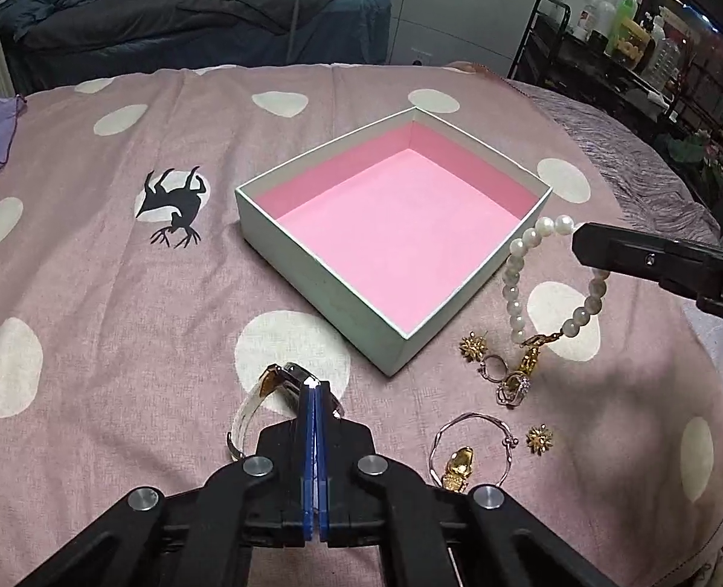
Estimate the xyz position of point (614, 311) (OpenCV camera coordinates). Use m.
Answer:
(0.216, 0.014, 0.260)

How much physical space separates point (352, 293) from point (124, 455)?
15.1cm

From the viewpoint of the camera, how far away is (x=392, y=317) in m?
0.241

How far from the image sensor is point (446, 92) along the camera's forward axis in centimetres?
44.8

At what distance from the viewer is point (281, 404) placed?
19.2cm

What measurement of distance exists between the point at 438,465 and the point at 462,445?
0.060 feet

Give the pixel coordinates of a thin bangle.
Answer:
(510,442)

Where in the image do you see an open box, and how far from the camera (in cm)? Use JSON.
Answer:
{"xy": [334, 287], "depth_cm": 19.9}

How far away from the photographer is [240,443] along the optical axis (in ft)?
0.561

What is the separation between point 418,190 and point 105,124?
1.179 ft

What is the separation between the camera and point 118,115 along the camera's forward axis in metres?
0.335

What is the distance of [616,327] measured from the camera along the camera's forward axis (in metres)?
0.252

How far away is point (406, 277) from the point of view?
0.261 metres

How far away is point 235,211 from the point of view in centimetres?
27.3

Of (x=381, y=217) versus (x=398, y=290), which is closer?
(x=398, y=290)

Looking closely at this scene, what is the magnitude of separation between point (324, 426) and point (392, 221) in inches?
8.62

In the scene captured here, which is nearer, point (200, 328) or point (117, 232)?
point (200, 328)

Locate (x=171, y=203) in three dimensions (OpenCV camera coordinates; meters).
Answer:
(-0.154, -0.075, 0.268)

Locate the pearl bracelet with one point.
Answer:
[522,278]

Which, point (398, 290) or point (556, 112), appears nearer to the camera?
point (398, 290)
